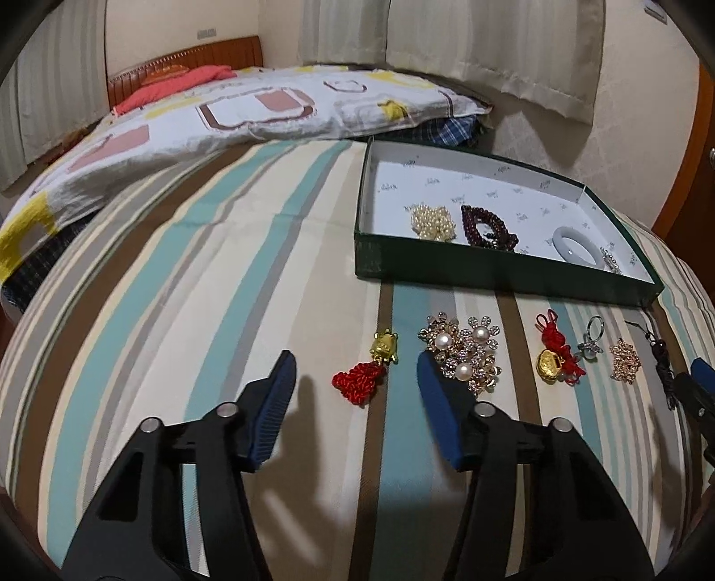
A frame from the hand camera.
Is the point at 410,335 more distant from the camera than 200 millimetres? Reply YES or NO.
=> NO.
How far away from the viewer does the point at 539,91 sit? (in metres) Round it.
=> 0.55 metres.
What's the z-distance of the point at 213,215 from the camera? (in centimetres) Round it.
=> 23 centimetres.
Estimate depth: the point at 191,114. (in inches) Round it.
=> 17 inches.
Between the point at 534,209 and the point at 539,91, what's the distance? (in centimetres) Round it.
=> 69 centimetres.
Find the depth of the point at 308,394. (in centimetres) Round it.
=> 13 centimetres.
